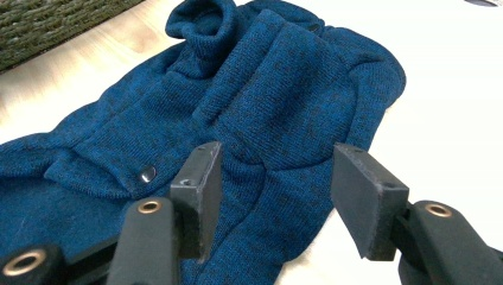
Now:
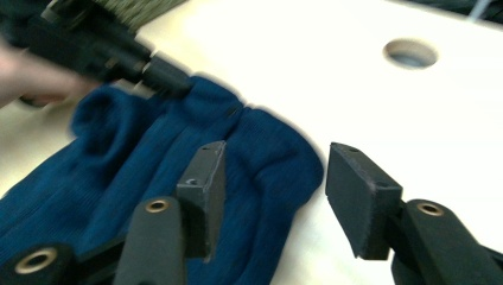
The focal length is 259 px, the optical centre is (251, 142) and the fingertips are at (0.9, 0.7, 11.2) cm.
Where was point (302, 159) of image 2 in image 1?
[389, 64]
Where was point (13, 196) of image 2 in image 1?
[109, 95]
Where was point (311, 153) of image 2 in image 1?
[395, 63]
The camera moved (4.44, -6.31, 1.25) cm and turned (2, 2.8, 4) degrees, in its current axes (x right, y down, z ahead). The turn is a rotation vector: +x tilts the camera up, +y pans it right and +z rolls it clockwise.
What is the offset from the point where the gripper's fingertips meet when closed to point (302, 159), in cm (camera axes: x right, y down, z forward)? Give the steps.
In image 1: (389, 64)
Lens distortion: small
Without the rotation = (389, 64) rotated by (-2, -2.8, -4) degrees = (367, 67)
Disparity in y = 67 - 159 = -92 px
Pixels from centre = 67 - 142 = -75 px
Depth = (focal length × move down - pixels from centre × move ahead) / disparity = (259 × (-6.31) - (-75) × 1.25) / (-92) = (-1634.29 - (-93.75)) / (-92) = -1540.54 / (-92) = 16.7 cm
Right of the camera = (x - centre x) × depth / focal length = (302 - 251) × 16.7 / 259 = 3.3 cm
Down from the camera = (y - centre y) × depth / focal length = (159 - 142) × 16.7 / 259 = 1.1 cm
Offset = (right, down, depth) - fingertips = (3.3, 1.1, 16.7) - (0.9, 0.7, 11.2) = (2.4, 0.4, 5.5) cm
Between the fingers? no
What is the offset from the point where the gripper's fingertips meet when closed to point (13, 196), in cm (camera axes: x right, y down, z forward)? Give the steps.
In image 1: (109, 95)
Lens distortion: small
Without the rotation = (109, 95) rotated by (-2, -2.8, -4) degrees = (90, 114)
Disparity in y = 114 - 196 = -82 px
Pixels from centre = 114 - 142 = -28 px
Depth = (focal length × move down - pixels from centre × move ahead) / disparity = (259 × (-6.31) - (-28) × 1.25) / (-82) = (-1634.29 - (-35)) / (-82) = -1599.29 / (-82) = 19.5 cm
Right of the camera ≈ -18.1 cm
Down from the camera ≈ 4.1 cm
Offset = (right, down, depth) - fingertips = (-18.1, 4.1, 19.5) - (0.9, 0.7, 11.2) = (-19.0, 3.4, 8.3) cm
Between the fingers? no
